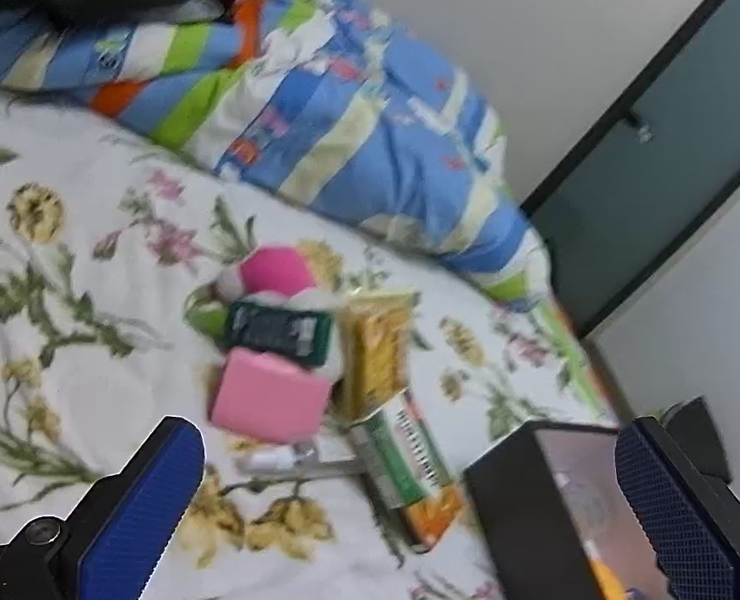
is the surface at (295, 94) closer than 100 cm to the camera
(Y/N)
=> Y
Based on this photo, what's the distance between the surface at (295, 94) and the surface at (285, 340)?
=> Roughly 37.9 cm
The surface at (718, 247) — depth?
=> Roughly 193.3 cm
